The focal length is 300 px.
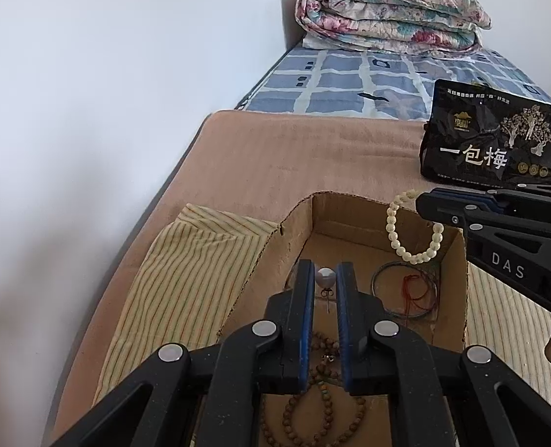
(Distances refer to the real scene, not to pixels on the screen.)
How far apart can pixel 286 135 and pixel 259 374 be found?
1.580 feet

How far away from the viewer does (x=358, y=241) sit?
32.6cm

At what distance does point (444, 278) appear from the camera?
26.8cm

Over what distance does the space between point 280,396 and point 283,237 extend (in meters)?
0.148

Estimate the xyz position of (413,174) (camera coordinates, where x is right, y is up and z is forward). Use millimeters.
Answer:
(206, 72, 415)

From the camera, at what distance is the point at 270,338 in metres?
0.079

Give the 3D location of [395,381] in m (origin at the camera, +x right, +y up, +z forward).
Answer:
(0.028, -0.041, 0.065)

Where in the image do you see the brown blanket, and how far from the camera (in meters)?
(312, 154), 0.469 meters

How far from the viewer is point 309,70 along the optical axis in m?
0.822

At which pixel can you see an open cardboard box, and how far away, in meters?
[454, 276], 0.242 meters

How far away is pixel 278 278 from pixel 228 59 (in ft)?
1.744

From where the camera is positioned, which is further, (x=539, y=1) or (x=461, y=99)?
(x=539, y=1)

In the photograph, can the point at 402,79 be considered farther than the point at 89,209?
Yes

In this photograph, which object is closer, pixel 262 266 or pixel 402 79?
pixel 262 266

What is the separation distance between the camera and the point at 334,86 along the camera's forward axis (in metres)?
0.699

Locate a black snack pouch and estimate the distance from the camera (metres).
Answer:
(493,135), 0.330 metres

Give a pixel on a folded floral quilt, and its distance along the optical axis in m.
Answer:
(390, 12), 0.818 m

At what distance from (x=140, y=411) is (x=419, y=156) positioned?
0.494 m

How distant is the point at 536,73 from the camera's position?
3.535 feet

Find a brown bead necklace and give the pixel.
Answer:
(317, 413)

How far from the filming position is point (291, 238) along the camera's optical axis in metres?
0.303

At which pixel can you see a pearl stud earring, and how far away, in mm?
(325, 279), 121 mm

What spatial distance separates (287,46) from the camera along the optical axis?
39.80 inches
